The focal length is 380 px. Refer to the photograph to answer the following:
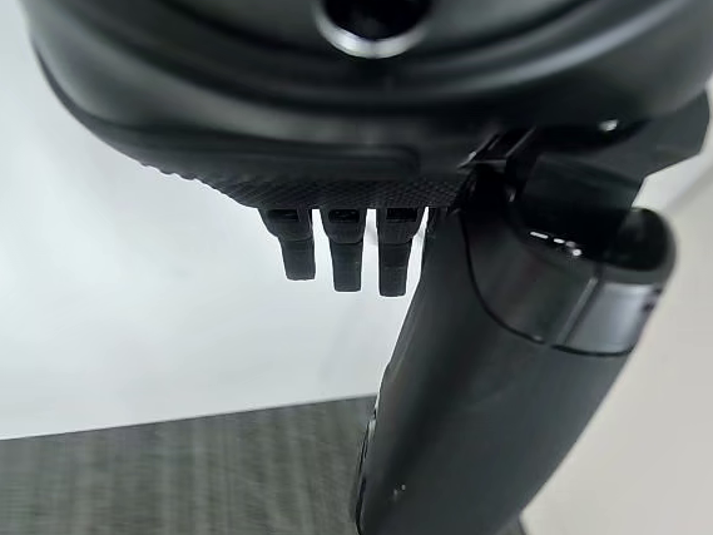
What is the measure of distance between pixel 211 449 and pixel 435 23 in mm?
639

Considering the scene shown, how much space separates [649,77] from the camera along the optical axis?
42 millimetres

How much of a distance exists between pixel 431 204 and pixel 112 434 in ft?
2.070

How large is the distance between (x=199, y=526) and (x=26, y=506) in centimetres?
20.7

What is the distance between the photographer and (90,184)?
0.245m

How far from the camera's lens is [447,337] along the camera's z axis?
0.057m

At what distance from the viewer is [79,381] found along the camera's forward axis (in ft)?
1.460

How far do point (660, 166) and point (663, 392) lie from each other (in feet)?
1.850

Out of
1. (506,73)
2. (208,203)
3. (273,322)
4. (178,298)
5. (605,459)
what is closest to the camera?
(506,73)

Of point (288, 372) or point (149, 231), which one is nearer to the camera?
point (149, 231)

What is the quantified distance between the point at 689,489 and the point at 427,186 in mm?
600

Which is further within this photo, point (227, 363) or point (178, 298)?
point (227, 363)

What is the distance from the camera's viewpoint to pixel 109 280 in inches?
12.56

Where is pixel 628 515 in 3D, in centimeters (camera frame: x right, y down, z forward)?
(37.8, 34.5, 49.7)

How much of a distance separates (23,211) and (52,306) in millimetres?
116

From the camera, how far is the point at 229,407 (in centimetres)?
60.3

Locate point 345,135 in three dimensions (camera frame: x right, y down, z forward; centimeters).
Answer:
(-0.1, -1.8, 5.2)

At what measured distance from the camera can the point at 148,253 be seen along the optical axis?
30.2 centimetres

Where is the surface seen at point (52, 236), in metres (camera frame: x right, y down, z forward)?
(-0.211, -0.021, 0.272)

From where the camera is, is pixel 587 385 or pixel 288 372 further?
pixel 288 372

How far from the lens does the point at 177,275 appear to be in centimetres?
32.9

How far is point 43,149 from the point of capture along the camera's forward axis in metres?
0.222

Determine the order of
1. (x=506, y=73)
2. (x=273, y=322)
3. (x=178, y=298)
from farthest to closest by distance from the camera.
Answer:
(x=273, y=322), (x=178, y=298), (x=506, y=73)
